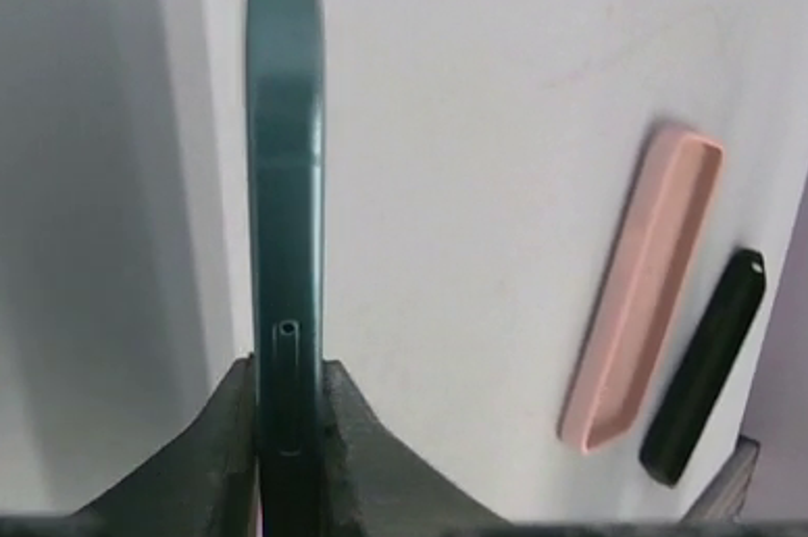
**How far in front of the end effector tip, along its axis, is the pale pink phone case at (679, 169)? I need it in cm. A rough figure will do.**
19

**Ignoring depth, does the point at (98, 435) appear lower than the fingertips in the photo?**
yes

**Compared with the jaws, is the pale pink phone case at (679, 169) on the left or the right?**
right

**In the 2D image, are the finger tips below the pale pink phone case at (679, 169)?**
yes

